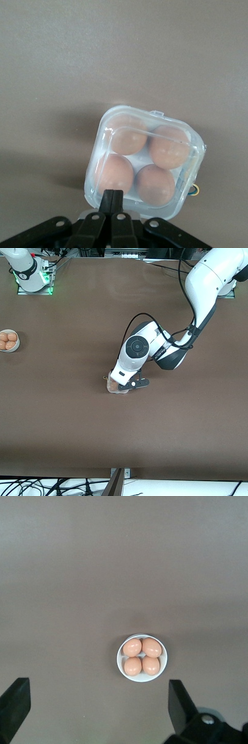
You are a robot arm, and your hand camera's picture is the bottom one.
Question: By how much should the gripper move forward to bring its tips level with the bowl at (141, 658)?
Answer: About 39.4 cm

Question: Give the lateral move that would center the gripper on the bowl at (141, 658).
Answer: 7.4 cm to the right

